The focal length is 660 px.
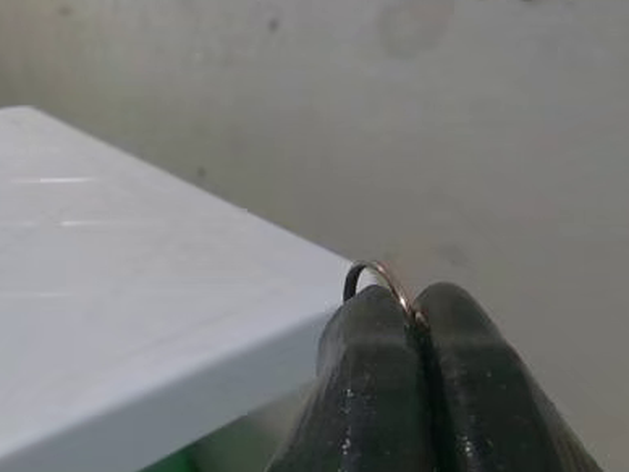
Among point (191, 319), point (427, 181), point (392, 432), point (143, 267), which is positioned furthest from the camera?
point (427, 181)

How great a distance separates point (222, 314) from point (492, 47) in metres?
0.239

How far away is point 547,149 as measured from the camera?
1.331ft

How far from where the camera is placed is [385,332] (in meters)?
0.077

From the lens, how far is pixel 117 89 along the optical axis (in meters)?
0.931

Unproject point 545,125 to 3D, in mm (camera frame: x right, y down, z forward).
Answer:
(142, -68, 402)

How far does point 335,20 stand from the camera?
1.731 ft

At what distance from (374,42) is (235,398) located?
0.298 m

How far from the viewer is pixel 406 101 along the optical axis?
0.490m

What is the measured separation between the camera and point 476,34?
16.76 inches

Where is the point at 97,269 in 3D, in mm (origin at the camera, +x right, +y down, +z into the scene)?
(-132, 21, 411)

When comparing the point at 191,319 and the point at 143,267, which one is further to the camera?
the point at 143,267

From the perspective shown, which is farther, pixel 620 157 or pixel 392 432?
pixel 620 157

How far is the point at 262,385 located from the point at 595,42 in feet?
0.851

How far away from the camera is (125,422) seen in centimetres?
28.8

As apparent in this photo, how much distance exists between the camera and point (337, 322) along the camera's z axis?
88 mm

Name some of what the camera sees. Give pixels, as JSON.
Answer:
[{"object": "key ring", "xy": [380, 275]}]

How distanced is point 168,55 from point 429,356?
803mm
